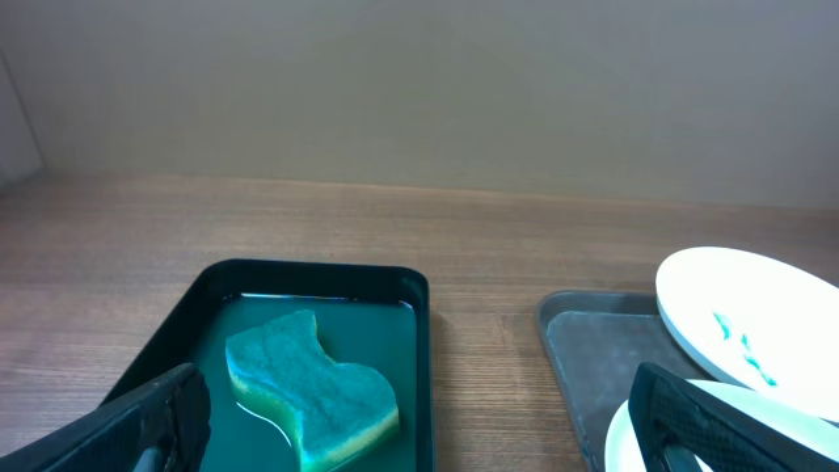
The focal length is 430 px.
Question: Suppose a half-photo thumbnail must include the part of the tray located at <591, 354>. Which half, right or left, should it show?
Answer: Right.

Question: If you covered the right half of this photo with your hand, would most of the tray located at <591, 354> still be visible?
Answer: No.

